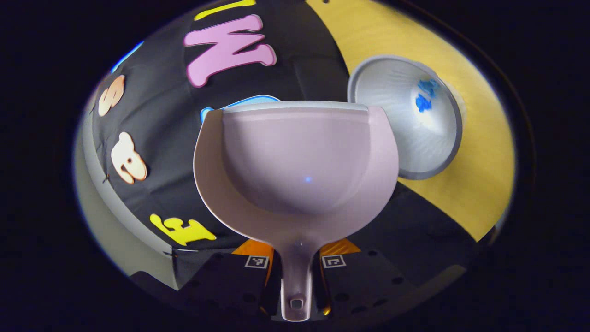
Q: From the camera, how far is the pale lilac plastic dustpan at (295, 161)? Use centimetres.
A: Around 15.4 centimetres.
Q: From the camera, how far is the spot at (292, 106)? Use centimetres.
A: Around 14.6 centimetres.
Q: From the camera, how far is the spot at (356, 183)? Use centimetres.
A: Around 14.8 centimetres.
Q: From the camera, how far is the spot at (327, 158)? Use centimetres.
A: Around 15.3 centimetres.
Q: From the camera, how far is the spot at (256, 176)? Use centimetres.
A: Around 15.5 centimetres.
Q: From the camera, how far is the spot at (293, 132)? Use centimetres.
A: Around 15.2 centimetres.
